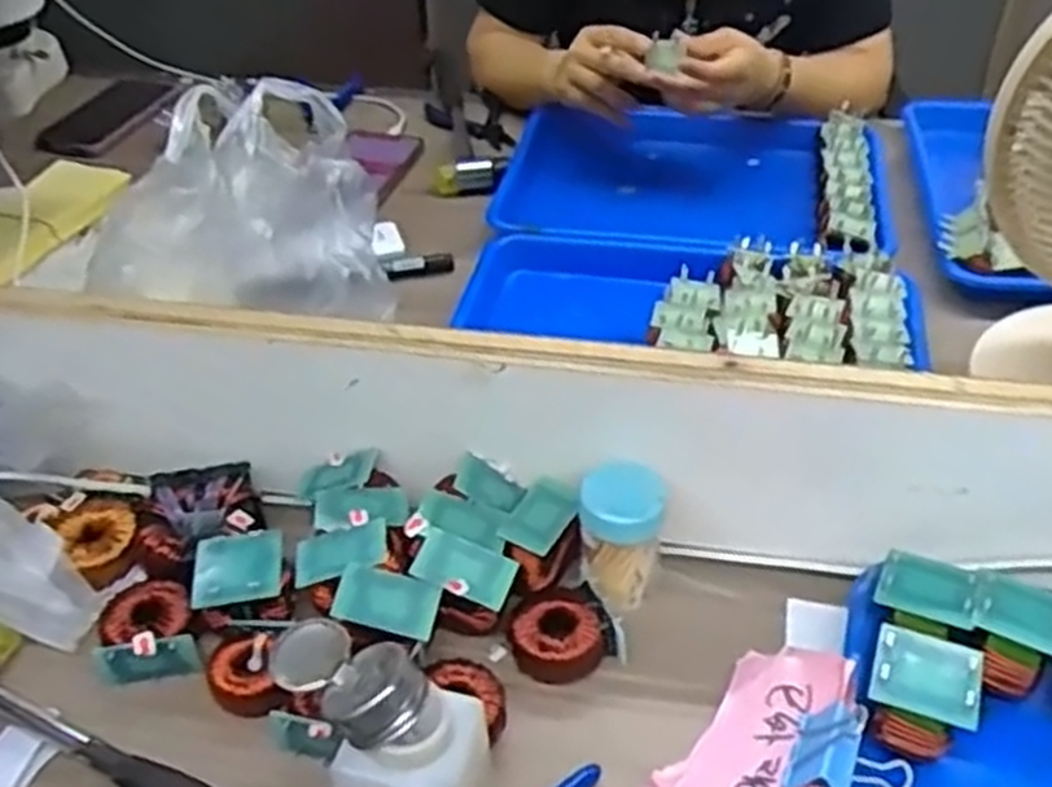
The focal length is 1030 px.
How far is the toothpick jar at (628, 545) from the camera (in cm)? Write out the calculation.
Opposite edges: (623, 461), (623, 611)
Actual span ≈ 8.2 cm
Span in the image = 611 - 461 = 150 px
Distance = focal length * actual span / span in the image = 1030 * 8.2 / 150 = 56.3 cm
